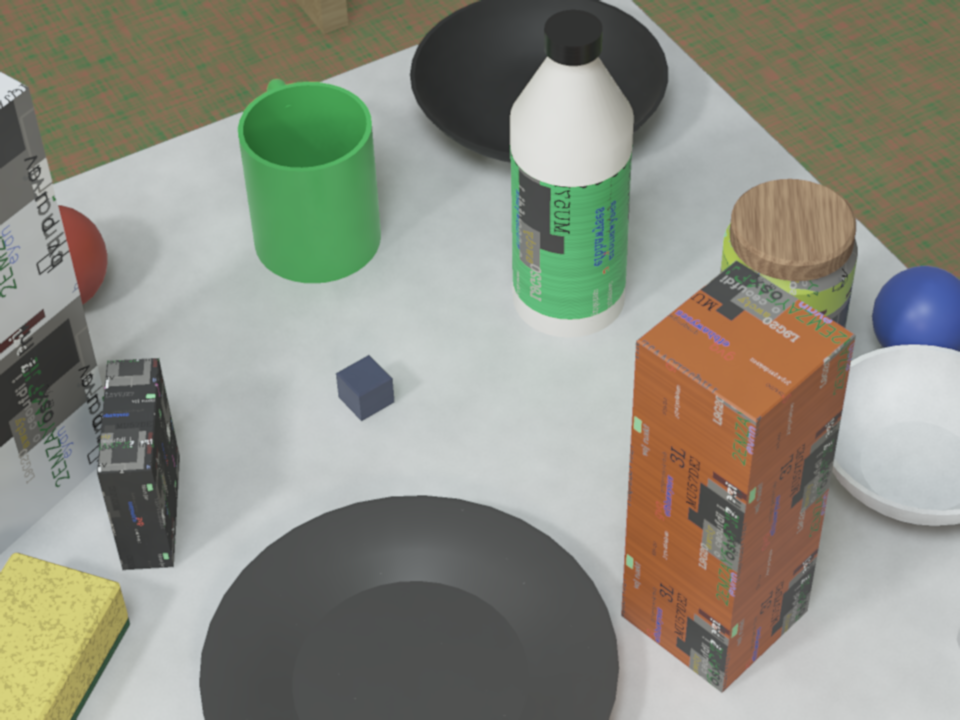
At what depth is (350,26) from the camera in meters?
2.75

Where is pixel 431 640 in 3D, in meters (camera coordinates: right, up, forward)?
(-0.024, -0.142, 1.008)

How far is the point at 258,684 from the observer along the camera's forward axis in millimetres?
986

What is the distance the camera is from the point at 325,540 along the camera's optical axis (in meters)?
1.04

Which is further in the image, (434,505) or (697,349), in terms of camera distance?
(434,505)

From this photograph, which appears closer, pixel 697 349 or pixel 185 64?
pixel 697 349

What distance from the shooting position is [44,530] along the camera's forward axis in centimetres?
106.5

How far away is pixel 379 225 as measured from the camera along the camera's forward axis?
1.20m

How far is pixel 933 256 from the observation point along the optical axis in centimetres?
242.8

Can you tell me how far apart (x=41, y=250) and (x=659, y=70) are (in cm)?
45.5

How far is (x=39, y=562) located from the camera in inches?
39.61

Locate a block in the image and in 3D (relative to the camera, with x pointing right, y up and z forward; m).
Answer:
[365, 387], at (-0.063, -0.015, 1.098)

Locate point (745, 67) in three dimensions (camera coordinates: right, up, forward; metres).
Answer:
(0.355, 0.392, 2.673)

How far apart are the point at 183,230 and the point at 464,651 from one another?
0.35 meters

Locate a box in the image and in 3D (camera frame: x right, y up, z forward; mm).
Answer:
(730, 470), at (109, -48, 868)

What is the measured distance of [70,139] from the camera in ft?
8.55

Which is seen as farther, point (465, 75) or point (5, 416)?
point (465, 75)

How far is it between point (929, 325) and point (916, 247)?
1.39 meters

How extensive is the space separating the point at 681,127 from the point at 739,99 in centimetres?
139.1
